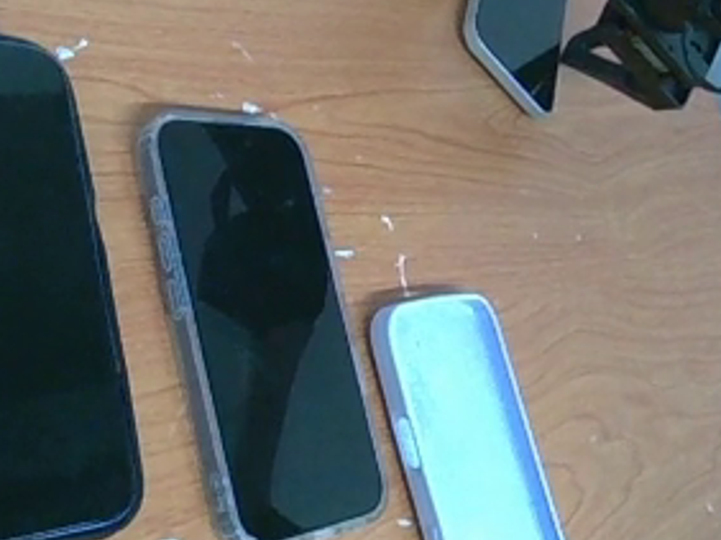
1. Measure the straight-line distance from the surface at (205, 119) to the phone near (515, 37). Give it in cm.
24.6 cm
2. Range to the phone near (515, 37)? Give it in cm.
54.4 cm
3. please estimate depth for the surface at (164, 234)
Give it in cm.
32.6 cm
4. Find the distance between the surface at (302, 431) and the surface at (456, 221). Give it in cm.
15.8 cm
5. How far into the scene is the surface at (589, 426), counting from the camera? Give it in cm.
49.5 cm
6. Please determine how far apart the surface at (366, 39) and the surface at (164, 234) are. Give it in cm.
17.4 cm
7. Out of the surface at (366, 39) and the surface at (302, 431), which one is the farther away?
the surface at (366, 39)
